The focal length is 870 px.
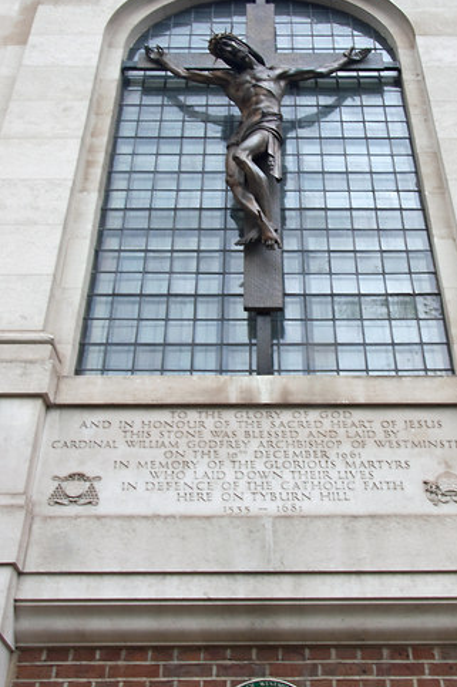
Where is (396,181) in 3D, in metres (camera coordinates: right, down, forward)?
(2.22, -2.14, 11.43)

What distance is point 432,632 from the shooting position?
23.5 feet

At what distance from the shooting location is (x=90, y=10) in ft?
43.7

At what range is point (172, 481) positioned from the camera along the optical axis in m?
7.92

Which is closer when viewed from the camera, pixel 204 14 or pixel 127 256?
pixel 127 256

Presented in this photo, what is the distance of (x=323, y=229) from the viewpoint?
10.9m

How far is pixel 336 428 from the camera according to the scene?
27.2ft

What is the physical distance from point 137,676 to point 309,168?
279 inches

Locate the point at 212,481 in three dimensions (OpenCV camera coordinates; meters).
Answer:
(-0.14, 1.25, 7.92)

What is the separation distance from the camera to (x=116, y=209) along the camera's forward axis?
1118 cm

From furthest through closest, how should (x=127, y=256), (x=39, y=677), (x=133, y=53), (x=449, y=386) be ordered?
1. (x=133, y=53)
2. (x=127, y=256)
3. (x=449, y=386)
4. (x=39, y=677)

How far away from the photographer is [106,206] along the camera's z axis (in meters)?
11.2

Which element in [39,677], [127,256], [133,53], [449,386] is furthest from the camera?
[133,53]

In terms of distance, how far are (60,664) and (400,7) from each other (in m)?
10.8

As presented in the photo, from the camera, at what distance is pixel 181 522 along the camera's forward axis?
7.60 metres

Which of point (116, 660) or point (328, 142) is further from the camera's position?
point (328, 142)

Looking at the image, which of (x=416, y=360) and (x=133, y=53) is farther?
(x=133, y=53)

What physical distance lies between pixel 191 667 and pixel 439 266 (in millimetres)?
5351

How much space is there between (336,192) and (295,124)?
1587 millimetres

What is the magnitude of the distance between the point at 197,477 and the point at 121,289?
3.17 m

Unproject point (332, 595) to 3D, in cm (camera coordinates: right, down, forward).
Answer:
(85, 206, 715)

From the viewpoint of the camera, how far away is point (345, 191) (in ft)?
37.4

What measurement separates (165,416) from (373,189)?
15.5 feet
